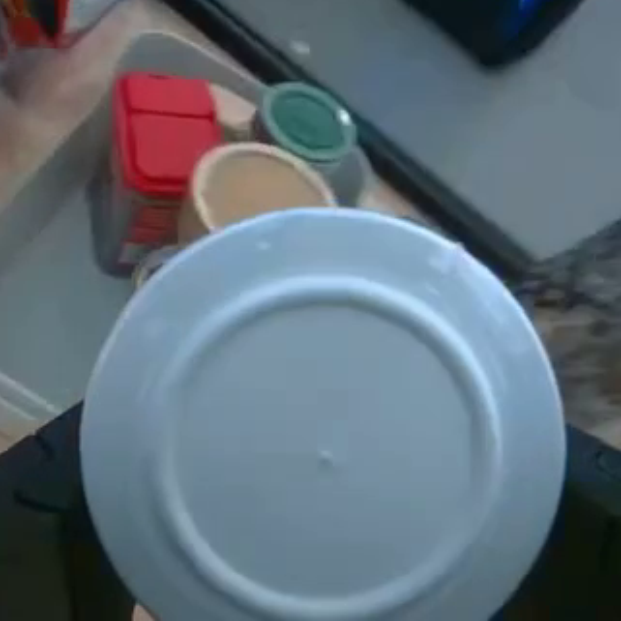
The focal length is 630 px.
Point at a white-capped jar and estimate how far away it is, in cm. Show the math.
Pixel: (324, 436)
Edge pixels: (82, 414), (561, 414)
Span in pixels = 561 - 82 = 479 px
Actual span ≈ 4.8 cm
Depth = focal length · actual span / span in pixels = 630 · 4.8 / 479 = 6.3 cm
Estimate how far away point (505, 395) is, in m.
0.061
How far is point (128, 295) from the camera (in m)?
0.323
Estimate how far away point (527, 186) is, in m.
2.072
